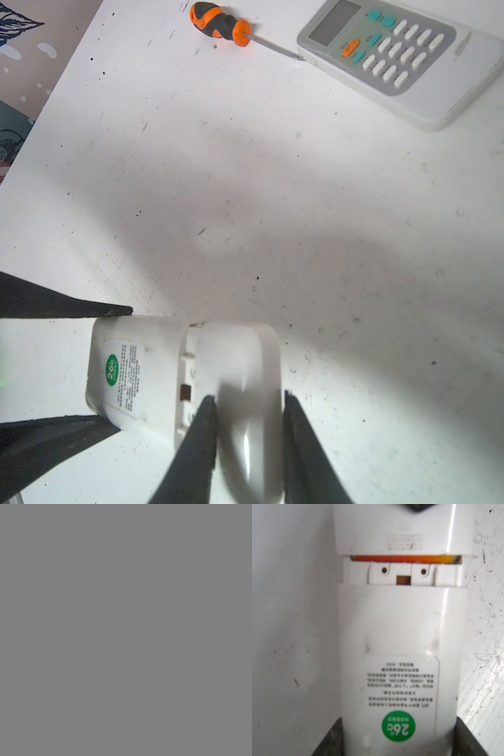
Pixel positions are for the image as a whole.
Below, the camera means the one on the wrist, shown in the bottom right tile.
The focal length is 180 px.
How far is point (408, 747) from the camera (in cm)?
7.9
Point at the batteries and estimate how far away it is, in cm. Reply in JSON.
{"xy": [402, 559], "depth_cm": 7.2}
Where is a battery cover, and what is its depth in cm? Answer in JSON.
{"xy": [402, 521], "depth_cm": 6.7}
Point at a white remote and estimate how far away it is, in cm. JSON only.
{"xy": [400, 627], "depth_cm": 7.2}
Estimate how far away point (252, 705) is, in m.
0.163
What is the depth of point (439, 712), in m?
0.078
